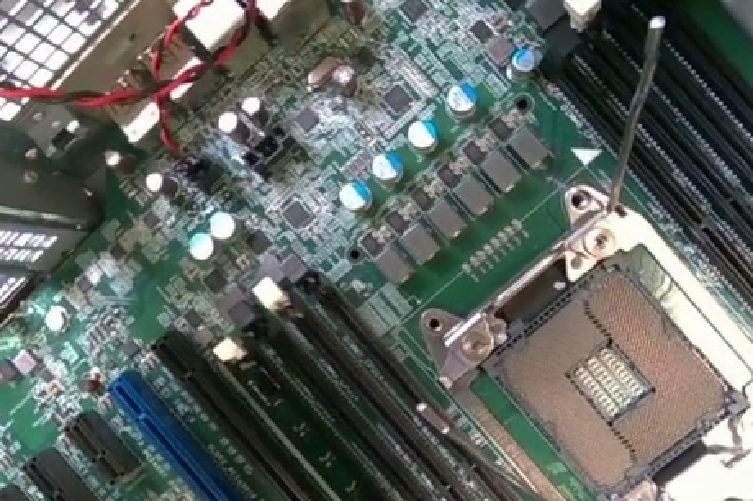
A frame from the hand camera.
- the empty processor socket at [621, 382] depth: 0.20 metres
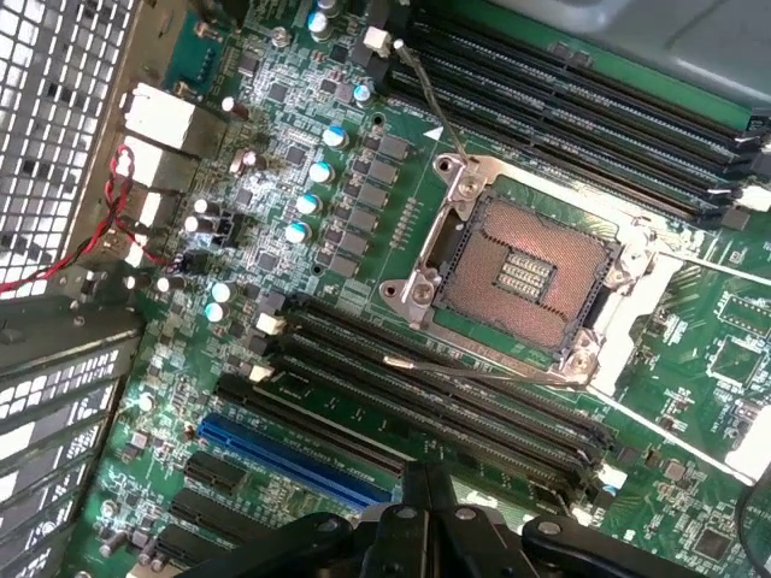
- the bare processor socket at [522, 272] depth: 0.19 metres
